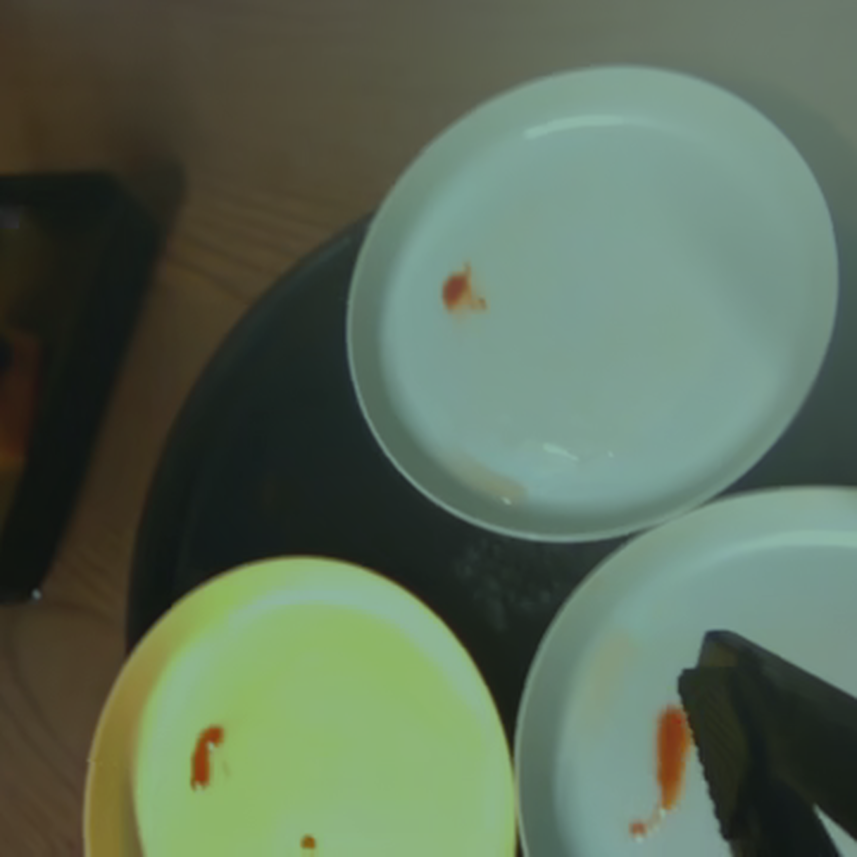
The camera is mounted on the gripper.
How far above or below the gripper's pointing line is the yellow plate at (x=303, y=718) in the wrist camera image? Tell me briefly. Should be 18.0 cm down.
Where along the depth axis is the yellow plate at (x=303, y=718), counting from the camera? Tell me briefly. Around 33.0 cm.
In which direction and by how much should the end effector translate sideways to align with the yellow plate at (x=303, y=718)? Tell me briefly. 0.7 cm left.
